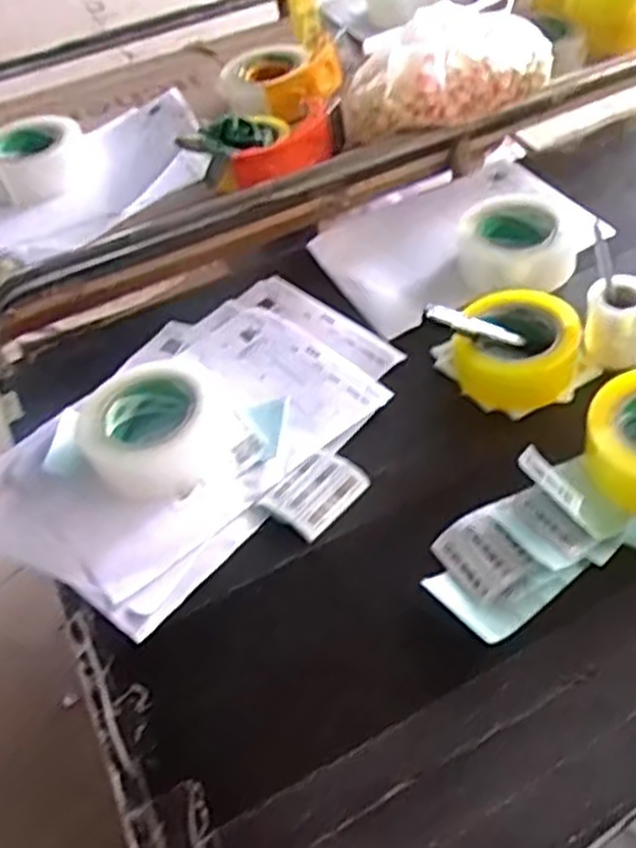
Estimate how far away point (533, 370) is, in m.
0.716
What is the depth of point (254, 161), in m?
0.904
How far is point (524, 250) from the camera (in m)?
0.825
